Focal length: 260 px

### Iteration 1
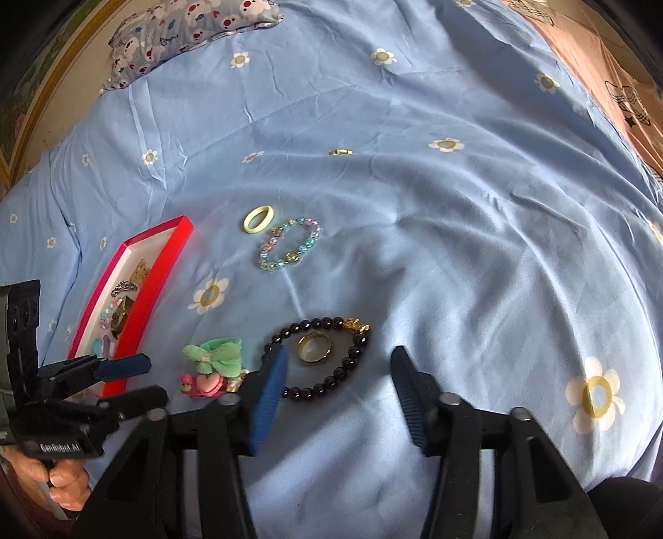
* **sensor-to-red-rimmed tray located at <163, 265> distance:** 281 mm
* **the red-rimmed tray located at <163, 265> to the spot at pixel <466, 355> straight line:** 345 mm

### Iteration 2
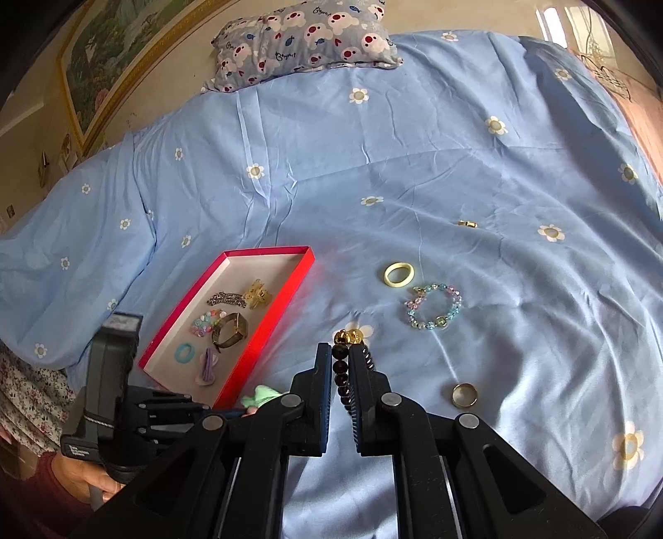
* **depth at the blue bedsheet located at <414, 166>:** 471 mm
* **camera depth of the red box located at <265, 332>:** 301 mm

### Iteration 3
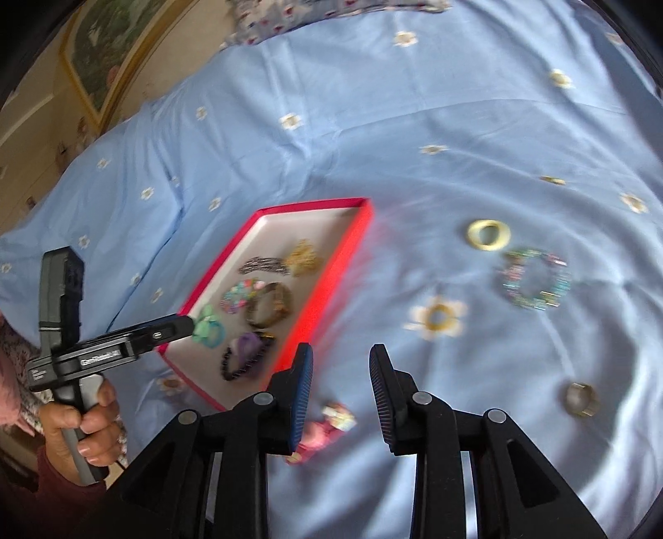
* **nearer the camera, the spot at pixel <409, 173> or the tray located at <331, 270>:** the tray located at <331, 270>
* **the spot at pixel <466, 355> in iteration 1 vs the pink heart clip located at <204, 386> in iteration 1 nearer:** the spot at pixel <466, 355> in iteration 1
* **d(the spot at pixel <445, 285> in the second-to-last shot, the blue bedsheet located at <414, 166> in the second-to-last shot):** 318 mm
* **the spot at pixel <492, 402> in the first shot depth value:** 103 mm
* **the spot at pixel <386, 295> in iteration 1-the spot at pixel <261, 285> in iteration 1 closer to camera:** the spot at pixel <386, 295> in iteration 1
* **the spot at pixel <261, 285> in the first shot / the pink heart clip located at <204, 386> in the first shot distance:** 96 mm
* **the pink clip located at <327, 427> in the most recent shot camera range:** 156 mm
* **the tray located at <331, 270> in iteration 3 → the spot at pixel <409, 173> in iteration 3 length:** 198 mm
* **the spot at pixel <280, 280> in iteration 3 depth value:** 307 mm
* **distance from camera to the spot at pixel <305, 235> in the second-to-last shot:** 455 mm
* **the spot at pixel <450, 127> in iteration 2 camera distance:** 433 mm
